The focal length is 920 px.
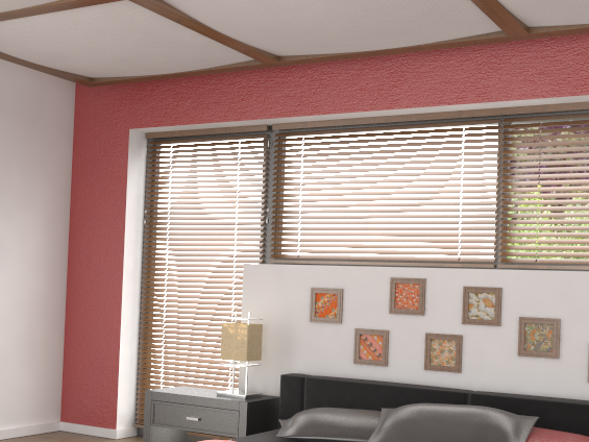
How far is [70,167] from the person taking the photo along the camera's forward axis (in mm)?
6446

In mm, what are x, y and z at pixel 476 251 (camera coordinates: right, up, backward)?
(1011, -175, -5284)

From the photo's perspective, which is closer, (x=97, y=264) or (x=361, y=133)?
(x=361, y=133)

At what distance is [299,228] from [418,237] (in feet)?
2.56

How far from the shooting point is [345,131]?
5.69 metres

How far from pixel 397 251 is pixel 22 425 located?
8.97 feet

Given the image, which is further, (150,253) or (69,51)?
(150,253)

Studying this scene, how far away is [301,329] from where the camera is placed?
5411 millimetres

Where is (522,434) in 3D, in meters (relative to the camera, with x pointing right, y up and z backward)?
(1.01, -0.95, -4.17)

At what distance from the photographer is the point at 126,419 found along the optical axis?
6191 mm

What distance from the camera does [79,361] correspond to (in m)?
6.28

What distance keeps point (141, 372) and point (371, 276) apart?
1.92 m

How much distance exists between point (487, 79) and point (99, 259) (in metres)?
2.81

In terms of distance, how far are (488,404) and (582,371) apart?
0.48m

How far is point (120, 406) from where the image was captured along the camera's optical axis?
20.1 feet

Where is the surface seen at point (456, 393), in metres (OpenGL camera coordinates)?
(0.82, -0.88, -4.77)

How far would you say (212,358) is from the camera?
5988 mm

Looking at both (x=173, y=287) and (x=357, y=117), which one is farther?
(x=173, y=287)

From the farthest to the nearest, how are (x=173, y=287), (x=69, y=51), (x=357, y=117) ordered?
(x=173, y=287), (x=357, y=117), (x=69, y=51)

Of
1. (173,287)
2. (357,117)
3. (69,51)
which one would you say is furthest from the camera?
(173,287)

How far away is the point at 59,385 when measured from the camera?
20.7ft

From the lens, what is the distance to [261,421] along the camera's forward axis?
5.16 meters

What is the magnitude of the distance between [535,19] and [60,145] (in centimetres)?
331
